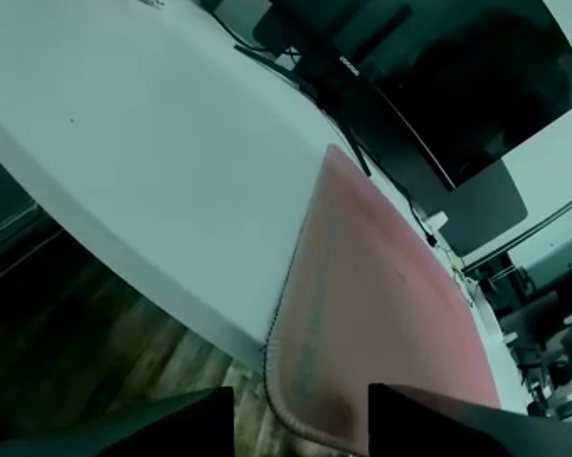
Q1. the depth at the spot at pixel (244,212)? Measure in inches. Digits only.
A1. 5.7

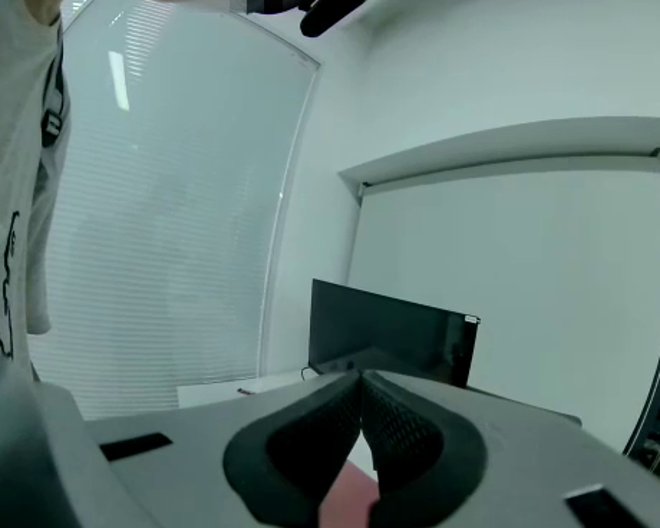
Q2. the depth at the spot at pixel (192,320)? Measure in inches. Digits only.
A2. 31.4

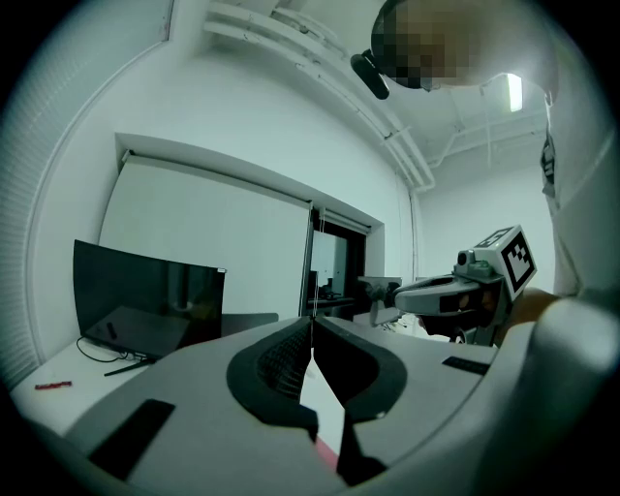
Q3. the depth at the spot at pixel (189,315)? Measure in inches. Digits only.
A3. 14.9

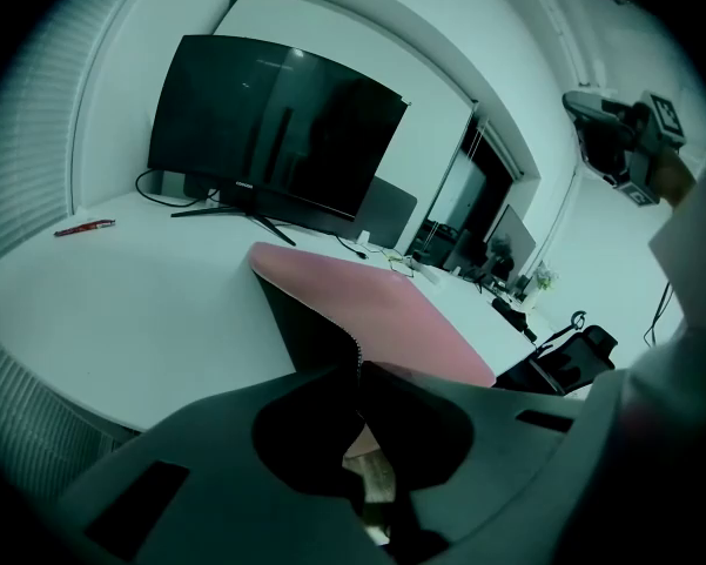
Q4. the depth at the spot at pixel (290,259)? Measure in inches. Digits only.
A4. 14.7

